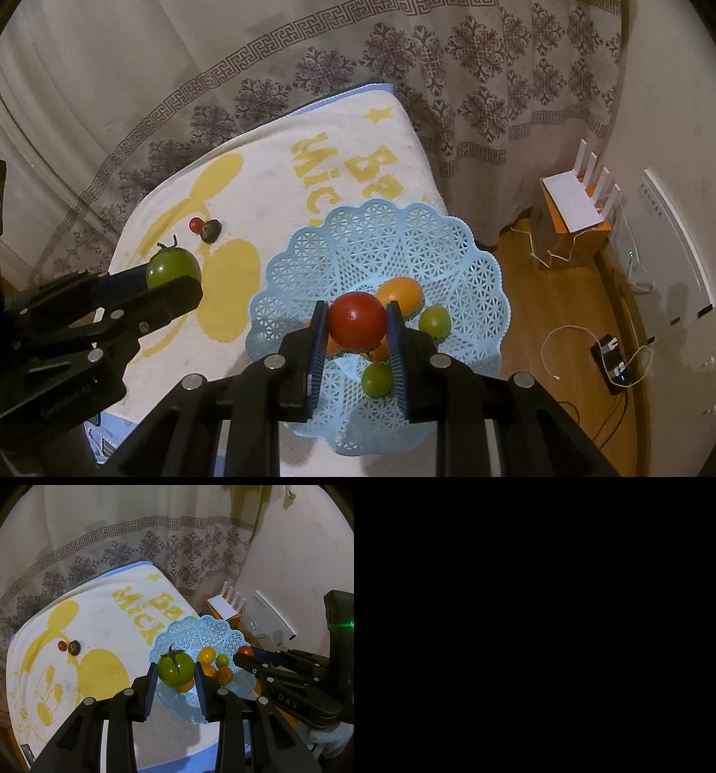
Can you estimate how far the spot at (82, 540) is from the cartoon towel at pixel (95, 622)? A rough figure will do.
About 32cm.

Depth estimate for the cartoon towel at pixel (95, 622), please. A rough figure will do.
About 33cm.

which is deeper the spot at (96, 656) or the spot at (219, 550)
The spot at (219, 550).

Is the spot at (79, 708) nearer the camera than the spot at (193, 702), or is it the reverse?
The spot at (79, 708).

